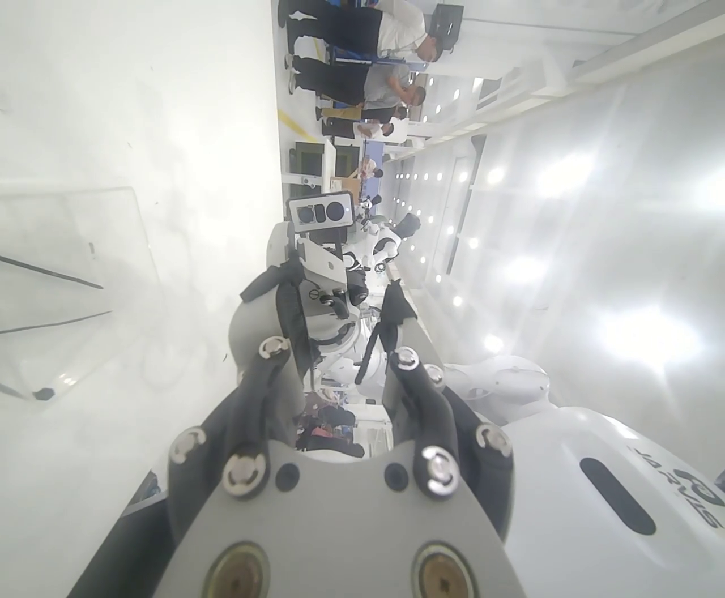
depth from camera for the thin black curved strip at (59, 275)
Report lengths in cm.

15.7cm.

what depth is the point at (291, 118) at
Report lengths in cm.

280.3cm.

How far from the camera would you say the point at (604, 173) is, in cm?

348.3cm.

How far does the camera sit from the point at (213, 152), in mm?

325mm.

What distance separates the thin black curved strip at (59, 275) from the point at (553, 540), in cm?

47.8cm.

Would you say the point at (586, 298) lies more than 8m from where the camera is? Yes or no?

No.

